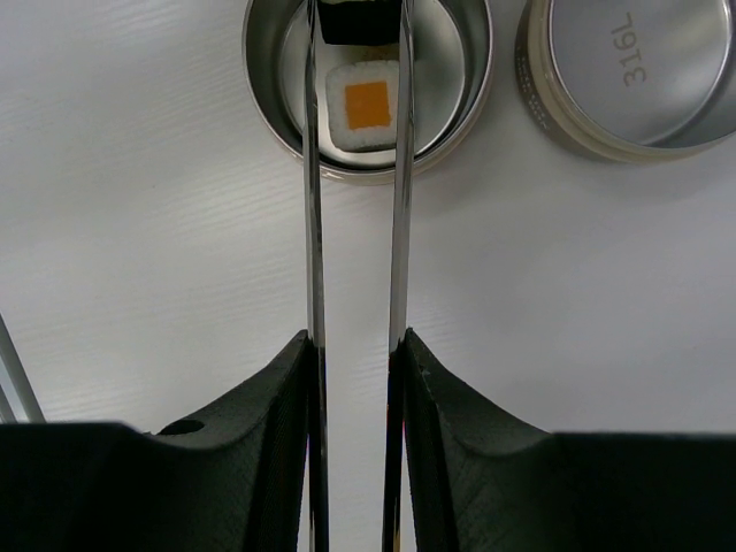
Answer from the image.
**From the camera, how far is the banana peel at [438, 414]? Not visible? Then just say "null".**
null

